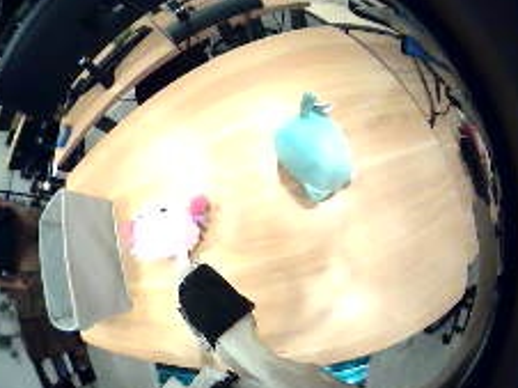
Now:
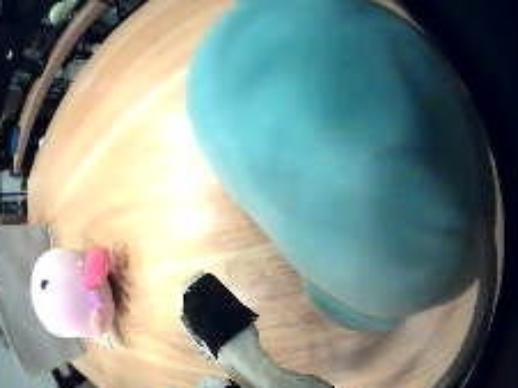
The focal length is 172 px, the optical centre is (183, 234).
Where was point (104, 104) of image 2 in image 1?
[190, 125]
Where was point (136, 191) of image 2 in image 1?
[219, 171]
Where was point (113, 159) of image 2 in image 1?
[201, 156]
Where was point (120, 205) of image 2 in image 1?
[207, 178]
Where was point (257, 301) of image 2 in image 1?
[281, 210]
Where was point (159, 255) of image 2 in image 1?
[232, 199]
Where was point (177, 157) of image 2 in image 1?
[243, 157]
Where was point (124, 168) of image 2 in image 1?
[211, 161]
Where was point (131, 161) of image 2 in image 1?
[216, 158]
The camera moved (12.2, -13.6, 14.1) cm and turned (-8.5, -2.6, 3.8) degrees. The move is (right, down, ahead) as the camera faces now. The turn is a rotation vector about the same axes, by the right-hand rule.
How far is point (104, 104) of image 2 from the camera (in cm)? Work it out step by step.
Match in image 1: (190, 125)
Lens distortion: too large to triangulate
Estimated depth ≈ 18.7 cm
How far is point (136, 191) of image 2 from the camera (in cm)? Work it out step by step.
Match in image 1: (219, 171)
Lens distortion: small
With the camera's turn undone = (219, 171) rotated by (8.5, 2.6, -3.8) degrees = (225, 137)
Disparity in x = 225 - 136 = 89 px
Pixels from centre = 225 - 183 = 42 px
Depth = (focal length · move right - pixels from centre · move ahead) / disparity = (172 · 12.2 - 42 · 14.1) / 89 = (2098.4 - 592.2) / 89 = 1506.2 / 89 = 16.9 cm
